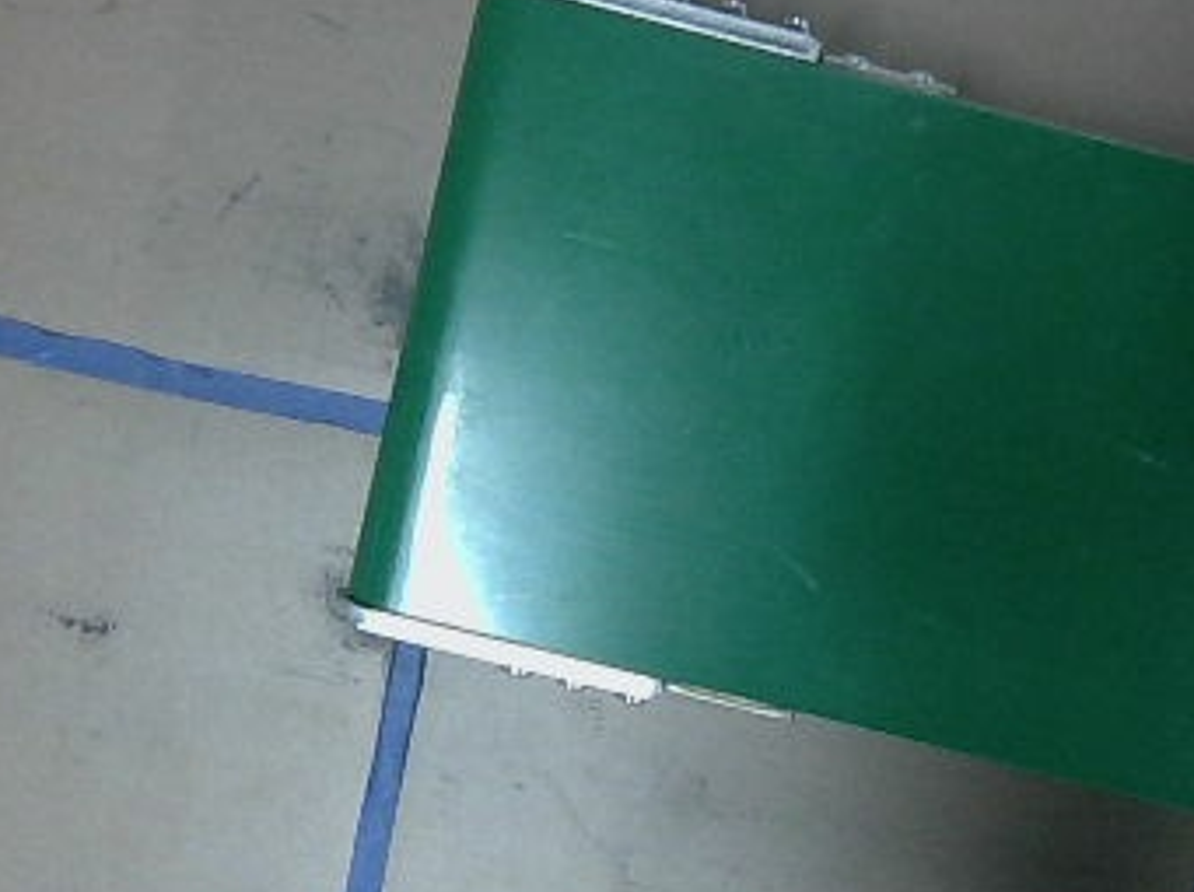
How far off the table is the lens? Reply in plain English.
It's 0.46 m up.
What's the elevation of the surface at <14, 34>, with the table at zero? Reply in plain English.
Its height is 0.00 m.
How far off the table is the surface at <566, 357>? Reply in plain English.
It's 0.07 m up.
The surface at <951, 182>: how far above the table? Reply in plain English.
Its height is 0.07 m.
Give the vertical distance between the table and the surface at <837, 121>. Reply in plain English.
It's 0.07 m up.
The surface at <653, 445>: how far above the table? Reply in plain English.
Its height is 0.07 m.
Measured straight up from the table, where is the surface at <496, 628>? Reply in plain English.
It's 0.07 m up.
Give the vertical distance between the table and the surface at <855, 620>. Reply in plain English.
Its height is 0.07 m.
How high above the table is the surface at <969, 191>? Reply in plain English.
Its height is 0.07 m.
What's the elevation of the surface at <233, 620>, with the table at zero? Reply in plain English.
Its height is 0.00 m.
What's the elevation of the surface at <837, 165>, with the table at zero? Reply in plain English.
Its height is 0.07 m.
